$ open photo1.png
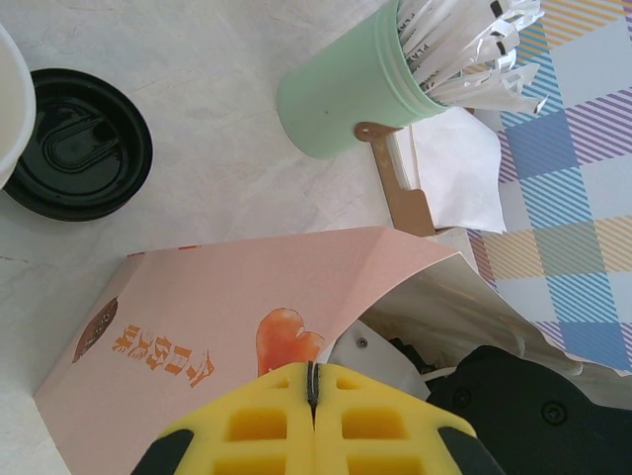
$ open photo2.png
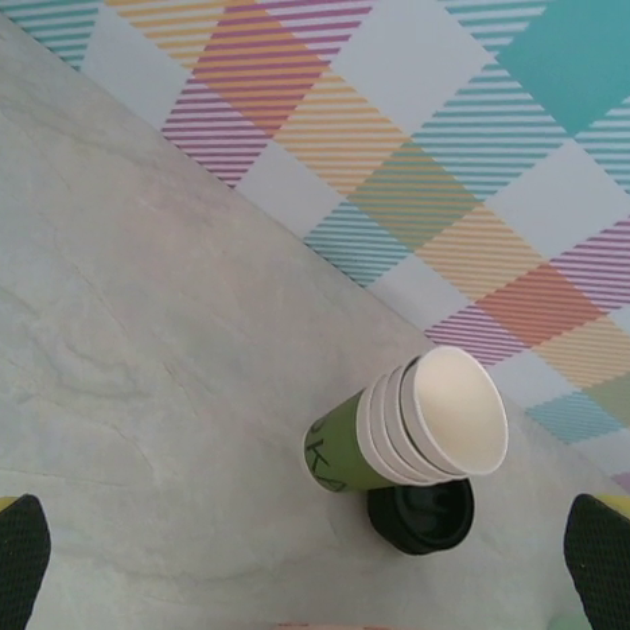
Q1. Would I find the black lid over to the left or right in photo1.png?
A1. Left.

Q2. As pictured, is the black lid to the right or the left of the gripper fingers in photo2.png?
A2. Right.

